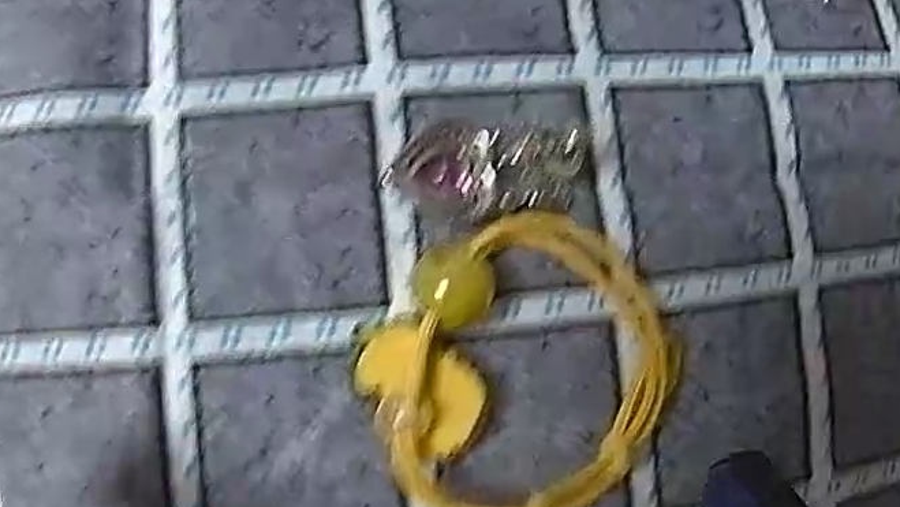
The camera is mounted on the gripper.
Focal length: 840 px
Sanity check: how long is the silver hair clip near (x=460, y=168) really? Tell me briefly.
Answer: That's around 34 mm.
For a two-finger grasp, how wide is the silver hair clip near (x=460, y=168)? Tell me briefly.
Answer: About 17 mm across.
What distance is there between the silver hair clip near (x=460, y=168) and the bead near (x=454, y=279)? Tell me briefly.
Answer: Best guess: 21 mm.
